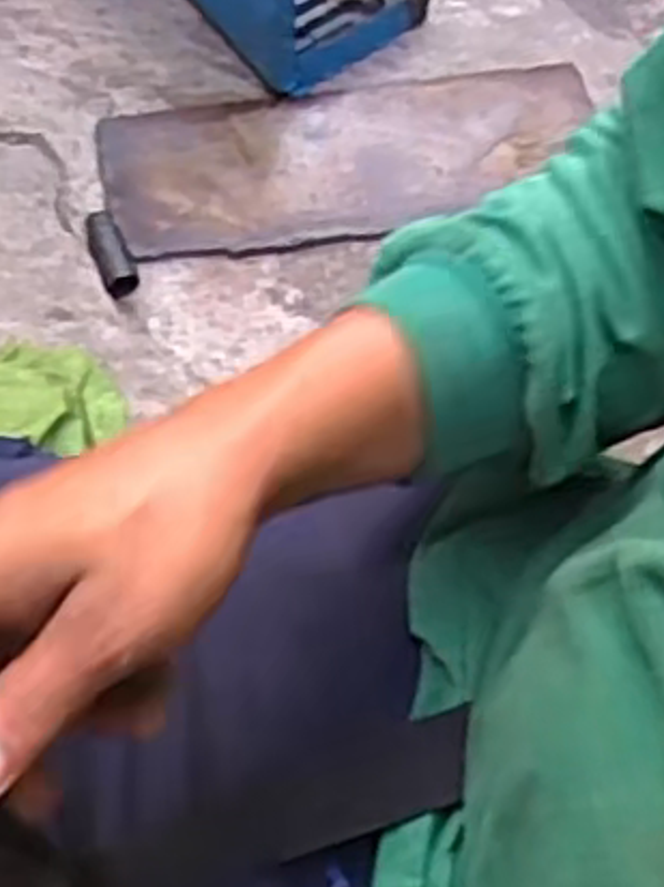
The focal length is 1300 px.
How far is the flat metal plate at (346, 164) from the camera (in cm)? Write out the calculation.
Opposite edges: (96, 167), (592, 109)
True size ≈ 38.3 cm
Size in the image = √((592 − 96)² + (167 − 109)²) = 499 px
Distance = focal length × true size / size in the image = 1300 × 38.3 / 499 = 99.8 cm
